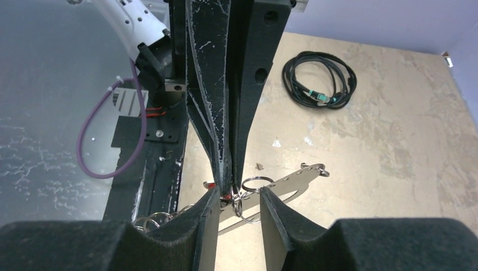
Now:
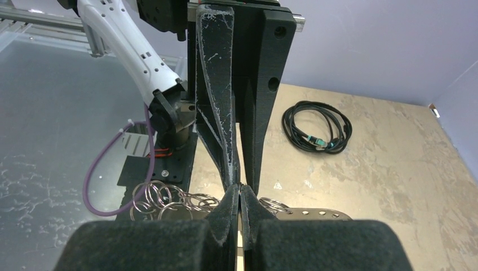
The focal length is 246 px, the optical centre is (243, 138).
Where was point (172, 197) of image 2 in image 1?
[168, 158]
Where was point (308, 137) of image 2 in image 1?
[309, 92]
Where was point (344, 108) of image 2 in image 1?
[349, 59]
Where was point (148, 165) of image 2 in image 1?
[140, 127]
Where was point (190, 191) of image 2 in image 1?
[187, 151]
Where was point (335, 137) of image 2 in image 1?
[338, 91]
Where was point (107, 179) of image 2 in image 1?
[100, 141]
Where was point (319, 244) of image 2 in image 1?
on the gripper
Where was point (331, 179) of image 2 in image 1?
[331, 136]
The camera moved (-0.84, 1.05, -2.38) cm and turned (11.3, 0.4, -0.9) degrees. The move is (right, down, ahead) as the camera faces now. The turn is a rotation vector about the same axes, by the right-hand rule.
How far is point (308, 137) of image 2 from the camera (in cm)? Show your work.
In image 1: (309, 92)
Lens distortion: small
Corrected for the turn = (309, 92) rotated by (-11.3, -0.4, 0.9) degrees = (306, 142)
Disparity in y = 142 - 137 = 5 px, too small to triangulate
Depth ≈ 56.0 cm
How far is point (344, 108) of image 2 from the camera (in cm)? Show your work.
In image 1: (349, 59)
Lens distortion: small
Corrected for the turn = (349, 59) rotated by (-11.3, -0.4, 0.9) degrees = (343, 112)
Disparity in y = 112 - 108 = 4 px, too small to triangulate
Depth ≈ 70.1 cm
